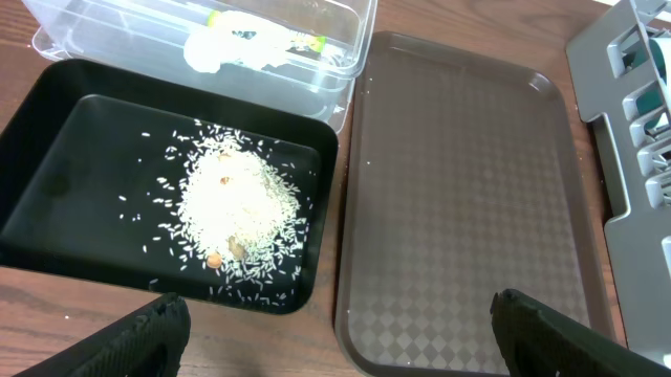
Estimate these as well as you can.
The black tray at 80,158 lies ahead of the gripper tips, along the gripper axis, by 223 millimetres.
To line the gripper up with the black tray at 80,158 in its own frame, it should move 240 millimetres to the left and 41 millimetres down.
